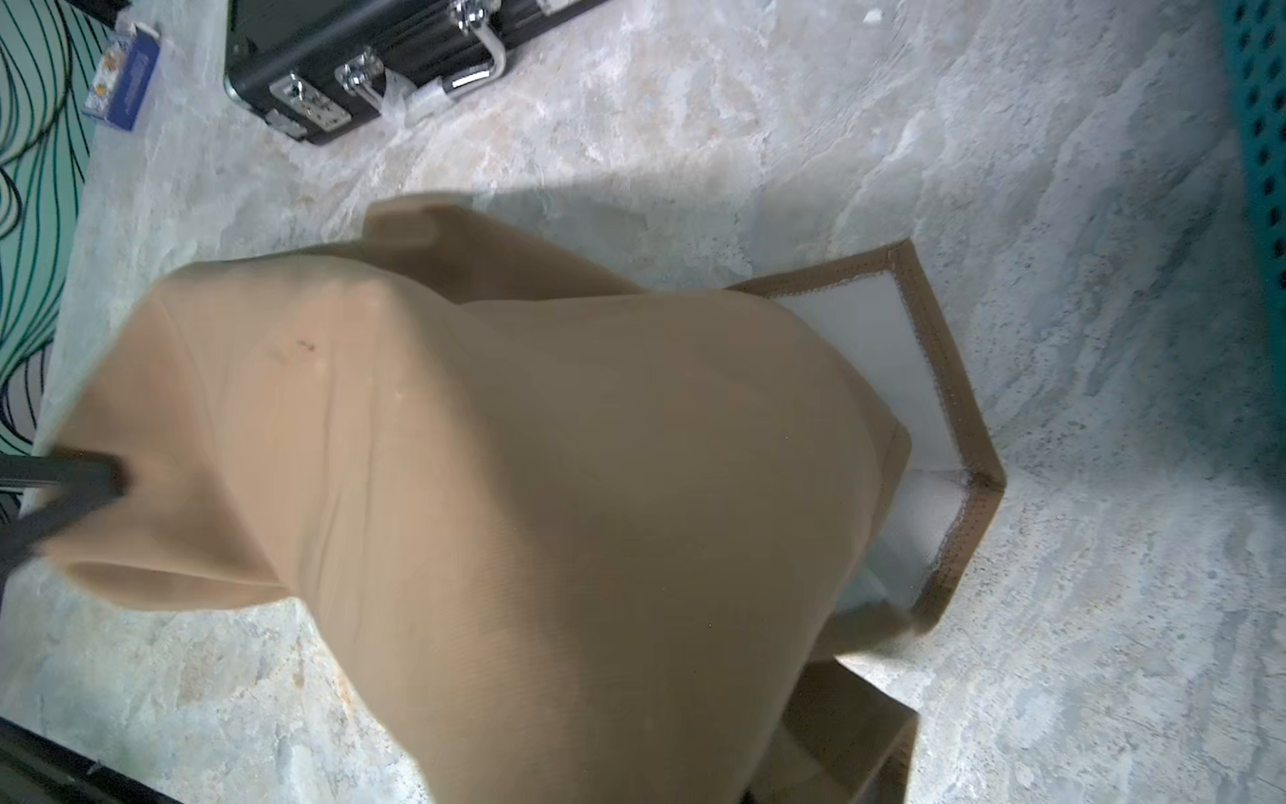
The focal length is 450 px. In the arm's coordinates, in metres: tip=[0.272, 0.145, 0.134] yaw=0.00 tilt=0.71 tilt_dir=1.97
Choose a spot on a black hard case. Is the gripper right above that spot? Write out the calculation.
Black hard case: pixel (355, 41)
Going straight down, the gripper lands at: (737, 562)
Error right in the picture ≈ -0.228 m
Error up in the picture ≈ 0.295 m
Picture right, in the arm's axes = (cos(yaw), sin(yaw)) = (cos(0.00), sin(0.00)) = (1.000, 0.000)
Picture up, in the arm's axes = (-sin(yaw), cos(yaw)) = (0.000, 1.000)
Move = error right × picture right + error up × picture up = -0.228 × (1.000, 0.000) + 0.295 × (0.000, 1.000) = (-0.228, 0.295) m
New position = tip + move = (0.272, 0.145) + (-0.228, 0.295) = (0.044, 0.440) m
Length of the move = √((-0.228)² + 0.295²) = 0.373 m
Lined up (within 0.02 m)? 0.373 ≥ 0.02, so no
